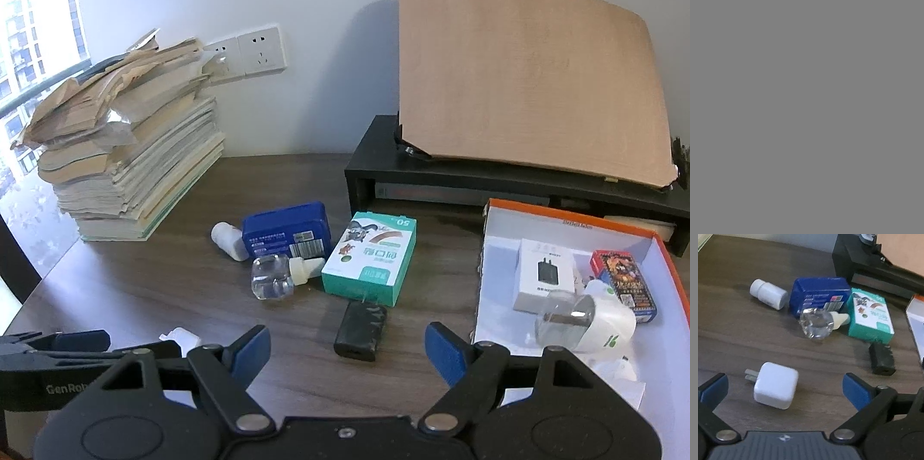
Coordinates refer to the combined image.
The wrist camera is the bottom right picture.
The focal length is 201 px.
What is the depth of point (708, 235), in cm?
45.3
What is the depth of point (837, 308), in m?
0.320
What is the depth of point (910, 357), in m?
0.294
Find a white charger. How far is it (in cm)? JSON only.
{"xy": [775, 385], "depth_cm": 19.6}
